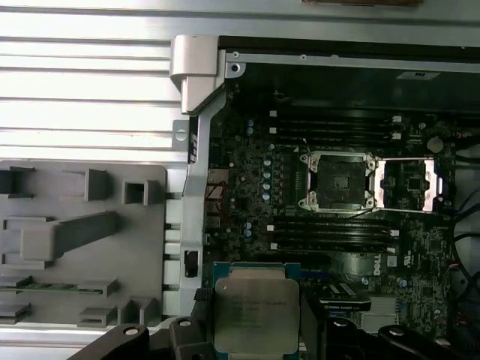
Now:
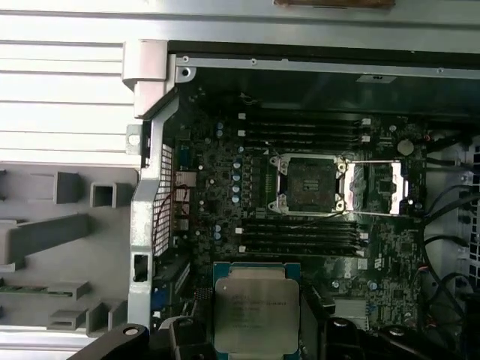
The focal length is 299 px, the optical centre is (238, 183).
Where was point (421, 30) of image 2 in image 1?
[449, 27]
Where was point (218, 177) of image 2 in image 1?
[248, 174]
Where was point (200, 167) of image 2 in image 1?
[231, 164]
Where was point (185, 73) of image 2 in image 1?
[235, 68]
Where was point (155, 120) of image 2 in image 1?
[202, 116]
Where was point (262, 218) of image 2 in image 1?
[292, 215]
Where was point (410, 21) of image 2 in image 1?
[438, 18]
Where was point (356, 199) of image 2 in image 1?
[386, 197]
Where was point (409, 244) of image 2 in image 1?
[439, 241]
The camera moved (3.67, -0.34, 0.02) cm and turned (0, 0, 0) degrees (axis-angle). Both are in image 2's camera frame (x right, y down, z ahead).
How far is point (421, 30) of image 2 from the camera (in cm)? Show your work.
Same point in image 1: (449, 27)
Lens distortion: small
Without the rotation = (449, 27) rotated by (0, 0, 0) degrees = (449, 27)
Shift in x = 449 - 421 = 28 px
Pixels from centre = 449 - 238 = 211 px
Depth = (focal length × move right - pixels from centre × move ahead) / shift = (299 × 3.67 - 211 × 0.02) / 28 = (1097.33 - 4.22) / 28 = 1093.11 / 28 = 39.0 cm
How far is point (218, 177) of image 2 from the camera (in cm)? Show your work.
Same point in image 1: (248, 174)
Lens distortion: small
Without the rotation = (248, 174) rotated by (0, 0, 0) degrees = (248, 174)
Shift in x = 248 - 218 = 30 px
Pixels from centre = 248 - 238 = 10 px
Depth = (focal length × move right - pixels from centre × move ahead) / shift = (299 × 3.67 - 10 × 0.02) / 30 = (1097.33 - 0.2) / 30 = 1097.13 / 30 = 36.6 cm
